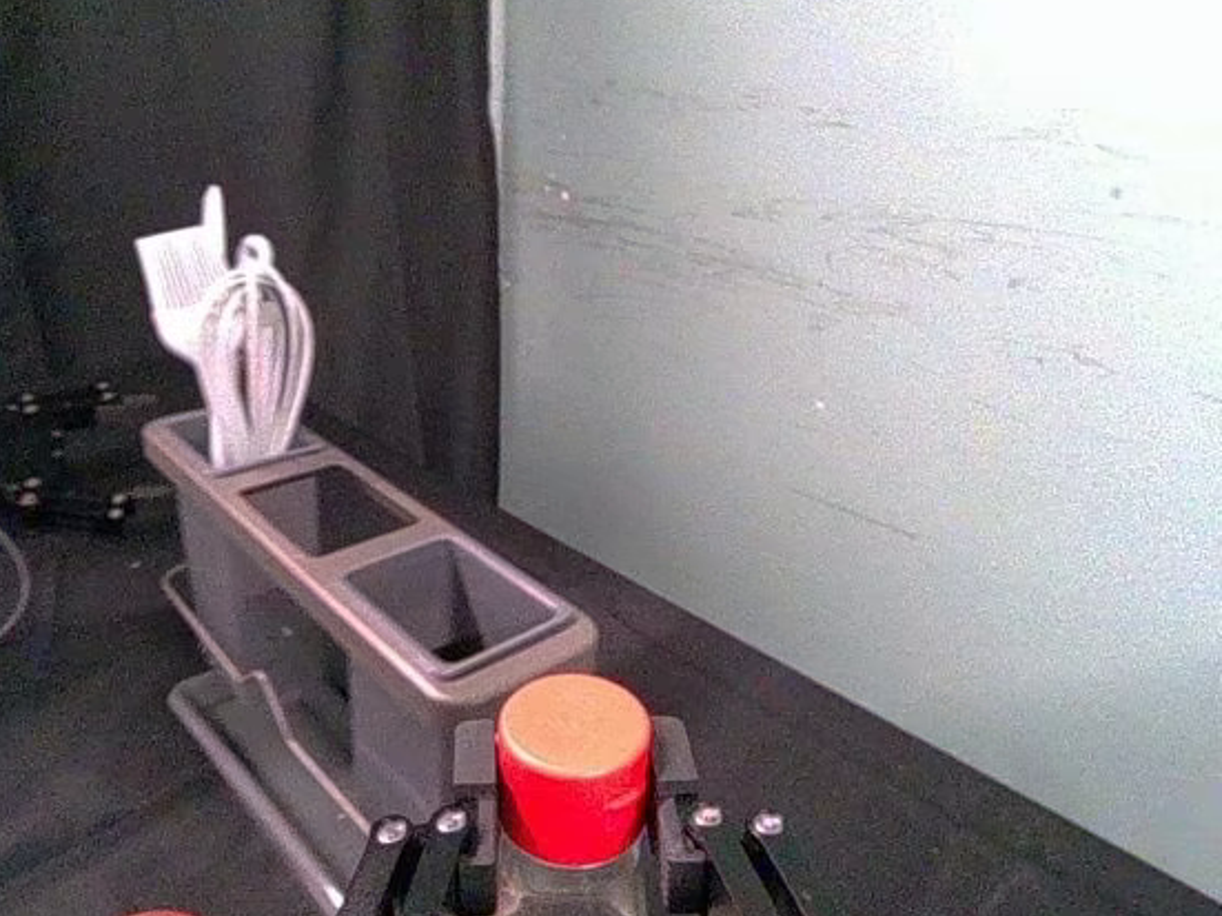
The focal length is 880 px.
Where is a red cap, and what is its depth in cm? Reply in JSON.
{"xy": [577, 766], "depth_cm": 12.9}
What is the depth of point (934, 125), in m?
0.65
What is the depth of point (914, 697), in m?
0.79
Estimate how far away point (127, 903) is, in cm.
35.2
